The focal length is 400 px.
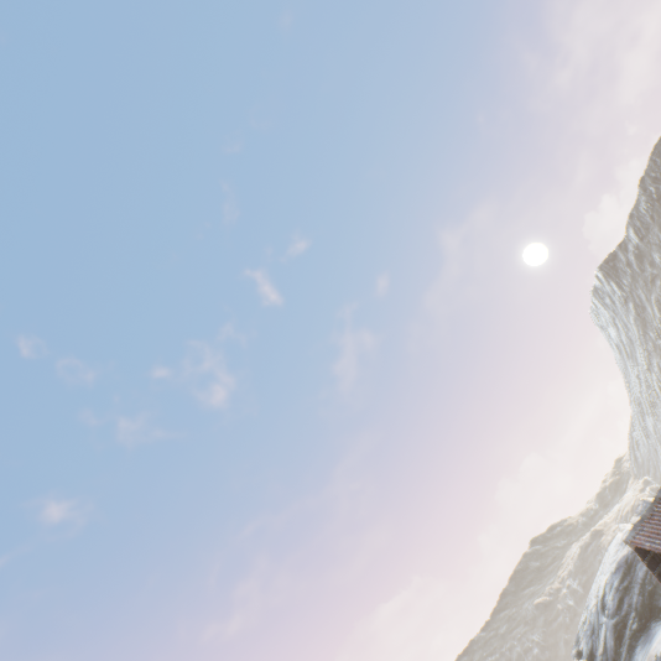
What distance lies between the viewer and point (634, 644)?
2255cm

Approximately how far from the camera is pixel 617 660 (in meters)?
23.2

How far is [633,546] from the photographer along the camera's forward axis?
12932 millimetres

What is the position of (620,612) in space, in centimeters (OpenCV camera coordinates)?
(1837, 1801, 2438)

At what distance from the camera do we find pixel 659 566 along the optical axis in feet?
42.9

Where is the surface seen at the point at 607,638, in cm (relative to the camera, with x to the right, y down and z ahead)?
(1756, 1971, 2439)

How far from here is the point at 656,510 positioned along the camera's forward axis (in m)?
13.4

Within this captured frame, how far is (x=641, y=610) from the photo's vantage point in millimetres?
23368

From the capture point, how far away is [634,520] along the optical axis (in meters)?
29.2

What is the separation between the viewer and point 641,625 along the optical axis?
905 inches

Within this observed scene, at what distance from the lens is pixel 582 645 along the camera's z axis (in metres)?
28.8
